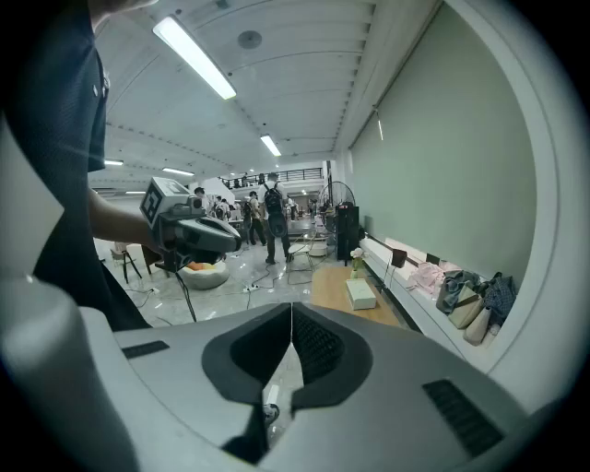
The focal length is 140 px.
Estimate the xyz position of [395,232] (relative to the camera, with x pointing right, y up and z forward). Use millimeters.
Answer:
(1387, 6, 1623)

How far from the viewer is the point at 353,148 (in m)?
2.86

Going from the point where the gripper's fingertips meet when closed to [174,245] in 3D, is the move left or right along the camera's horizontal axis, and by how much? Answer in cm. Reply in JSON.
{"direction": "left", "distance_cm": 18.7}

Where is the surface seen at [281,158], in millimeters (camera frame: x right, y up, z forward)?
(-390, 2622, 4498)

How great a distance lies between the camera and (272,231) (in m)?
2.56

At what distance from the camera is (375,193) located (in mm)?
2121

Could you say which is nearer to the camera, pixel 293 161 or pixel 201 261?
pixel 201 261

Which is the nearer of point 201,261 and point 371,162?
point 201,261

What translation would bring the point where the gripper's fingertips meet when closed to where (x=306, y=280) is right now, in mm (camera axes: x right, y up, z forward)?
(214, -668, 1933)

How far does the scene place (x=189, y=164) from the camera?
3.60m

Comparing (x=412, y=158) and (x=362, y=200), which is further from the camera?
(x=362, y=200)

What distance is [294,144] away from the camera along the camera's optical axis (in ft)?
11.88

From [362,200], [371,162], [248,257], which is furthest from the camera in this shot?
[248,257]

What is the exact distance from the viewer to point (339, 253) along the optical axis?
2.70 metres

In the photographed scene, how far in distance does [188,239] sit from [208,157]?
466.2 cm

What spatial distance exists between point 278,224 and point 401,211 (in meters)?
1.93

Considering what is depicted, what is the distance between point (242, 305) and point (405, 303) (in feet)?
5.84

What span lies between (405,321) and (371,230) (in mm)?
1763

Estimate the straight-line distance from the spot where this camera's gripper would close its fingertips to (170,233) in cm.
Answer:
20.2

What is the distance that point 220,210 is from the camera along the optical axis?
4373mm

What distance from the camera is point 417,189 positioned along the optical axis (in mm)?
1122

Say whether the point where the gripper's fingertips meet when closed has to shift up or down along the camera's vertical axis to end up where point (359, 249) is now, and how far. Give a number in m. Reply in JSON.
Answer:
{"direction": "down", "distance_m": 0.070}

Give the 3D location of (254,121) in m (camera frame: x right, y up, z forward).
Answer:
(-0.776, 2.295, 2.343)

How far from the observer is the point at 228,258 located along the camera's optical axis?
126.87 inches

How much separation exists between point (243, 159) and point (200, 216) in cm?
486.6

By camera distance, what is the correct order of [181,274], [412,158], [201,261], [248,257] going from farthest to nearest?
1. [248,257]
2. [181,274]
3. [412,158]
4. [201,261]

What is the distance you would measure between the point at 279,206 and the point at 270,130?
195.0 centimetres
